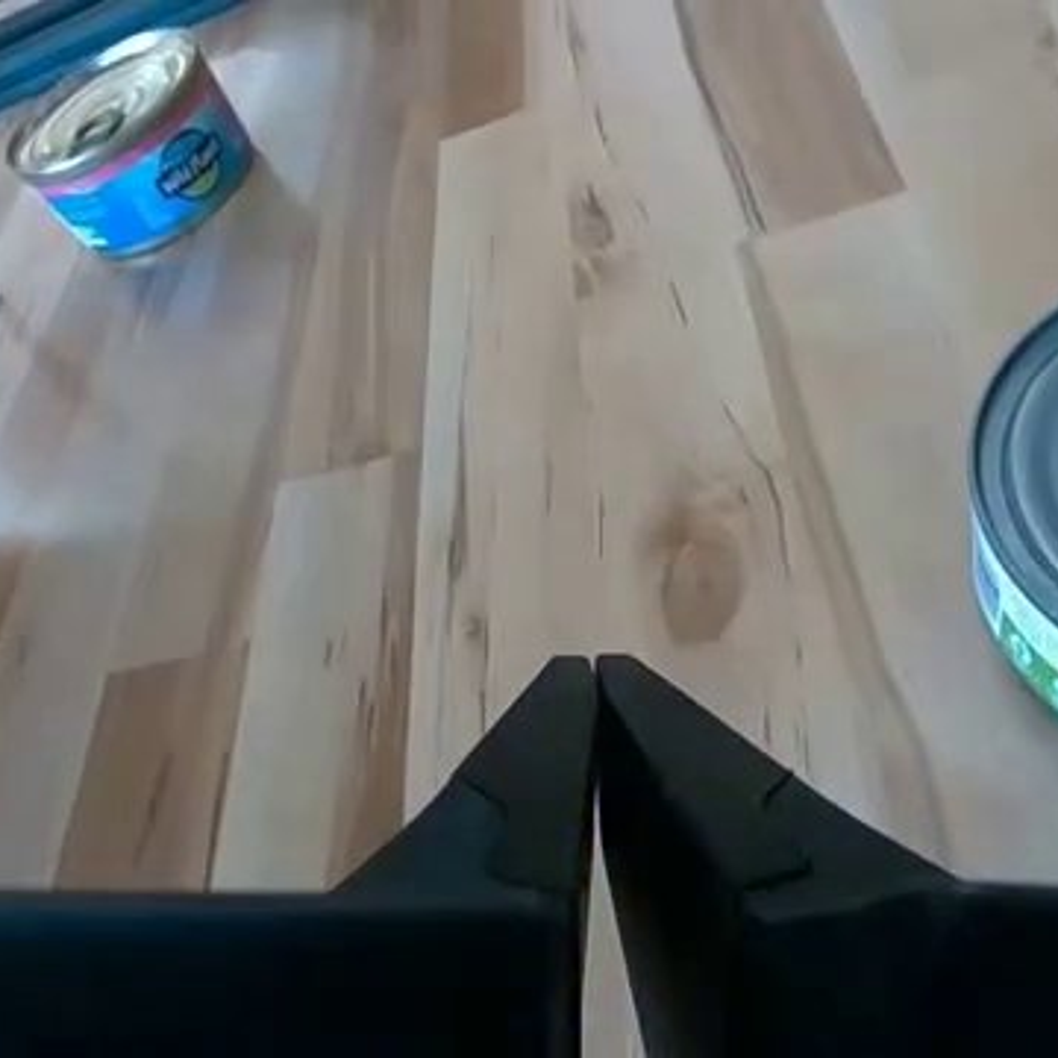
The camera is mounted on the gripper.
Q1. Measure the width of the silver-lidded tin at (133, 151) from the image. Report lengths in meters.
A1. roughly 0.08m

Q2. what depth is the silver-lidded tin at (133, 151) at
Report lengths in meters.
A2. roughly 0.34m

